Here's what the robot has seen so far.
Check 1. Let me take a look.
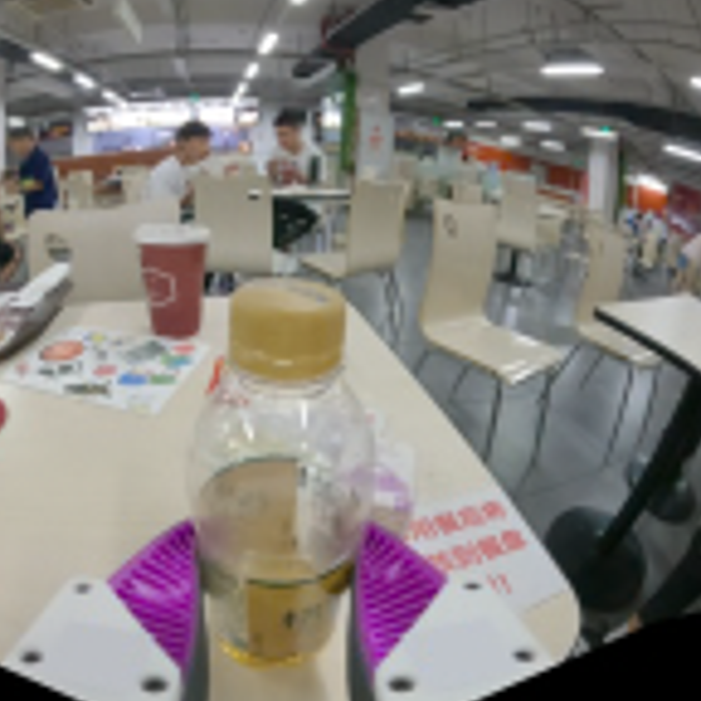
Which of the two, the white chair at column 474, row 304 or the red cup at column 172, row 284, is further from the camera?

The white chair.

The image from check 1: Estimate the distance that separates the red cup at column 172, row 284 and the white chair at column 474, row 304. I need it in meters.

1.30m.

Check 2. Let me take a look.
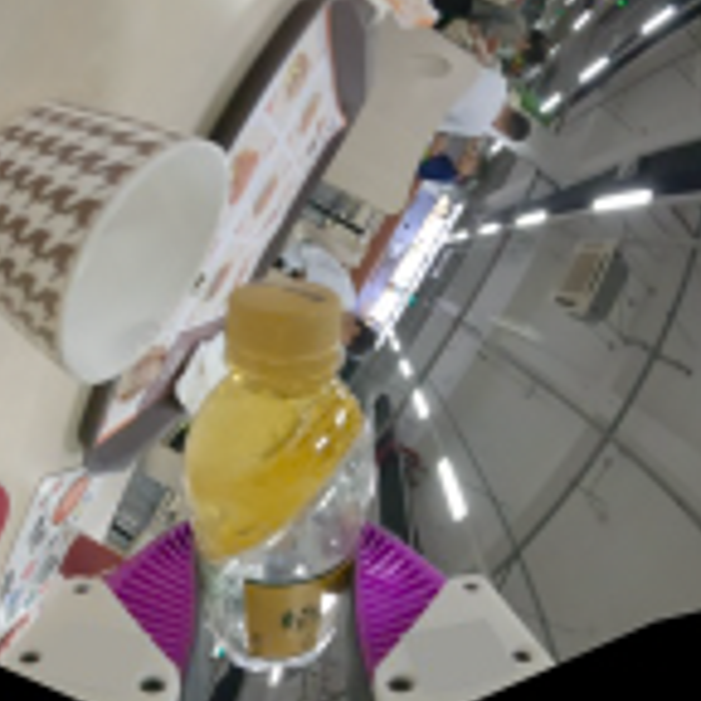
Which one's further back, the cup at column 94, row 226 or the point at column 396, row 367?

The point at column 396, row 367.

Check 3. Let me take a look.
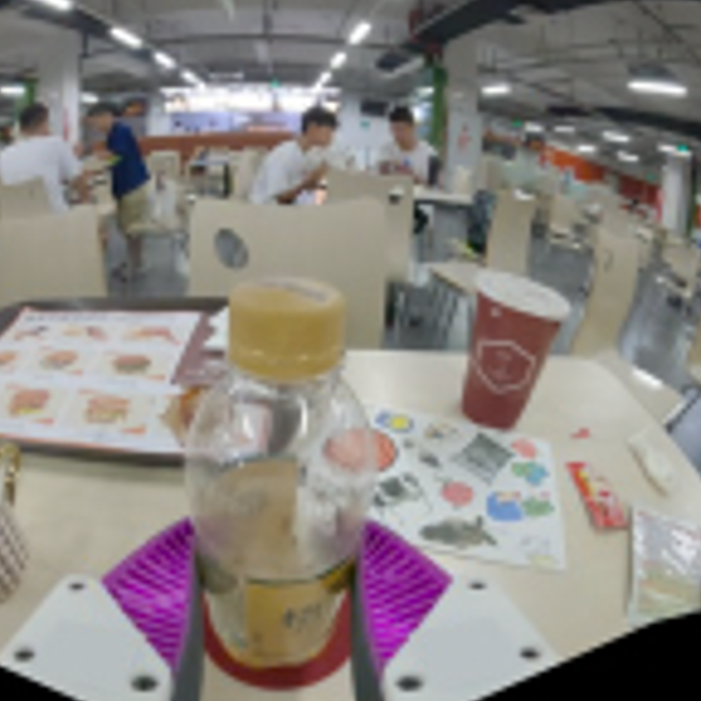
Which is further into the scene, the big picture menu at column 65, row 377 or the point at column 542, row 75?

The point at column 542, row 75.

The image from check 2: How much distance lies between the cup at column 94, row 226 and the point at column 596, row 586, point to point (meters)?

3.76m.

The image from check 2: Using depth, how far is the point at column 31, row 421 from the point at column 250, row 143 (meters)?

0.22m.

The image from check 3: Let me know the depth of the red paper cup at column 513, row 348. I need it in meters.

0.34m.

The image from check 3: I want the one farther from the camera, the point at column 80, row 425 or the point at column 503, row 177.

The point at column 503, row 177.

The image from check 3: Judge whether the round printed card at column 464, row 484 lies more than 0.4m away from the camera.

No.

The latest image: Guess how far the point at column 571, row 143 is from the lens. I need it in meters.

6.91m.

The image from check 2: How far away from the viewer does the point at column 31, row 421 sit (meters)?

0.18m.

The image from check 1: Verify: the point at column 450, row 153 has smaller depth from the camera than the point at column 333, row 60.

No.

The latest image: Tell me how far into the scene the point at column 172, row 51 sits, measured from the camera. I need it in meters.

5.77m.

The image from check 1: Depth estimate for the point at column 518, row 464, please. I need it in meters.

1.59m.

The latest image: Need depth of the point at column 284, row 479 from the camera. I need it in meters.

0.09m.

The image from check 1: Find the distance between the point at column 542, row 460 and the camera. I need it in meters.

1.63m.

